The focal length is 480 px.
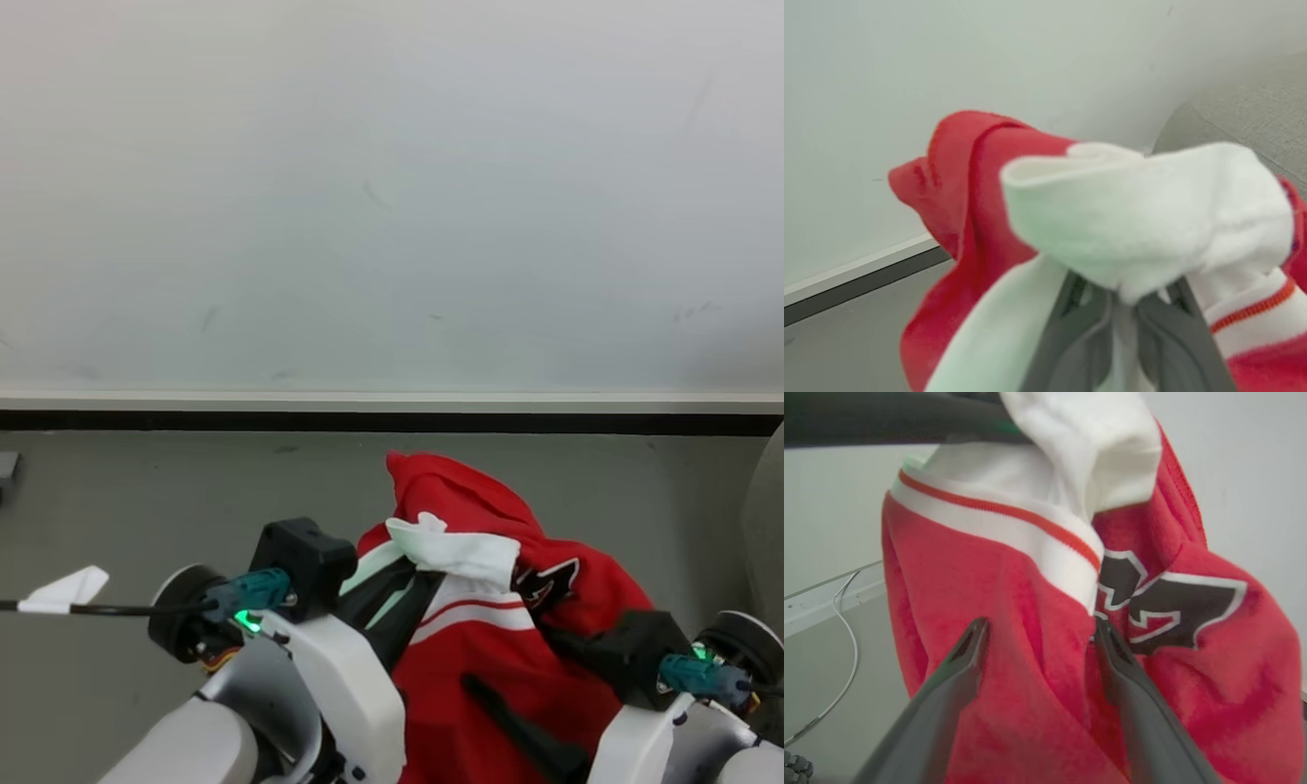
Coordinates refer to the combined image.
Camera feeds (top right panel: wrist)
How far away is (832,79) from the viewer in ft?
1.994

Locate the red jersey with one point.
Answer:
(958, 174)

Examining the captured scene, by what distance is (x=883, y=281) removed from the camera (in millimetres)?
802

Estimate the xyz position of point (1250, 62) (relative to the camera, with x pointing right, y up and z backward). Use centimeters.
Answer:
(42.8, 28.1, -95.0)

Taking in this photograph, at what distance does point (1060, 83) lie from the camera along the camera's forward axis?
76.1 centimetres

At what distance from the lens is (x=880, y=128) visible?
67.0 centimetres

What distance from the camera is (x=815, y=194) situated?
677 mm

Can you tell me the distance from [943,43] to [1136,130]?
1.338 ft

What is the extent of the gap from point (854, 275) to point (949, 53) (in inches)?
14.38

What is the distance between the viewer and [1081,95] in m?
0.797

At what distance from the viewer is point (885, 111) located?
2.161 feet

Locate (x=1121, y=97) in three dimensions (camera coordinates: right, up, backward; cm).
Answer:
(13.6, 17.6, -84.0)

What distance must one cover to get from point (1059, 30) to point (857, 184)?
14.15 inches

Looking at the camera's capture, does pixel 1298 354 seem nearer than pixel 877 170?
Yes

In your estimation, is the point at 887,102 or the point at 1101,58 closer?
the point at 887,102

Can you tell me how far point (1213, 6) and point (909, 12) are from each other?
0.528m

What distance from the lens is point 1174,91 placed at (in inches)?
35.22

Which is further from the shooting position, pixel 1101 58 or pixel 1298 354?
pixel 1101 58
